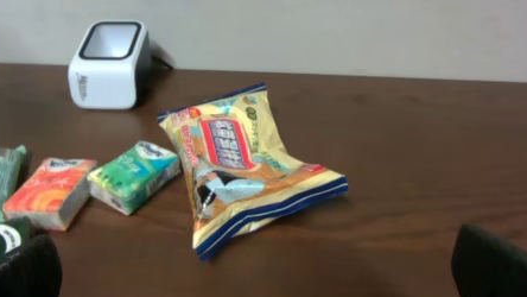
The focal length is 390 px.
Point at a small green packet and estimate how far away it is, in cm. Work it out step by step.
Position in the image: (132, 176)
Edges: (102, 200), (164, 148)
Apparent size = √((164 − 102)² + (200 − 148)²) = 81 px
Real size ≈ 7.3 cm
Depth = focal length × real size / apparent size = 390 × 7.3 / 81 = 35.1 cm
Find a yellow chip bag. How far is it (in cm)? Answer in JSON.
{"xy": [251, 185], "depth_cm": 29.3}
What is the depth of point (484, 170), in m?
0.390
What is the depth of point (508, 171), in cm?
38.8
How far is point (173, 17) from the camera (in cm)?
58.4
